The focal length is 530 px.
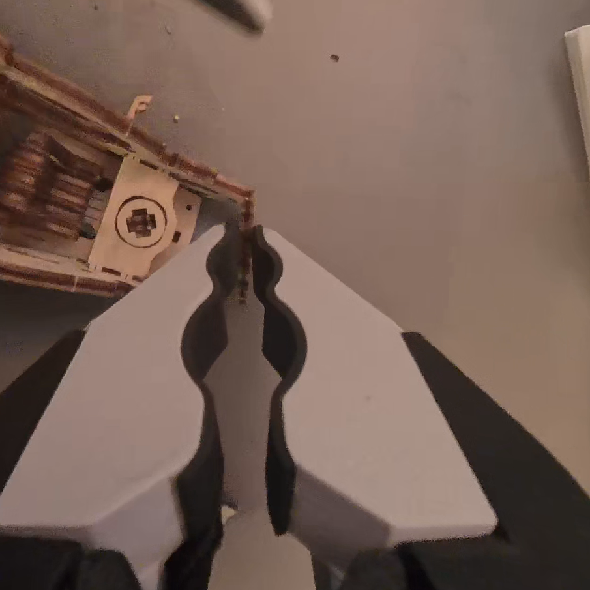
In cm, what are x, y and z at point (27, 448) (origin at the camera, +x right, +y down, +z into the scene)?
(-3.8, 2.1, 7.0)

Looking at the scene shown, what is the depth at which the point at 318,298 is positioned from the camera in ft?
0.342

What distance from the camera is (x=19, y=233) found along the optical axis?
119mm

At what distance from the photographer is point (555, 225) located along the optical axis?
0.170 m

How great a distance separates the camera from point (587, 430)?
0.180 m

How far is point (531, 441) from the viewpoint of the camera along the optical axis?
7.9 cm

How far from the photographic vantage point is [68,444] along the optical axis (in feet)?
0.233

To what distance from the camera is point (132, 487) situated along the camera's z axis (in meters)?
0.066

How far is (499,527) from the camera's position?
2.66 inches

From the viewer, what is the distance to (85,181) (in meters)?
0.126
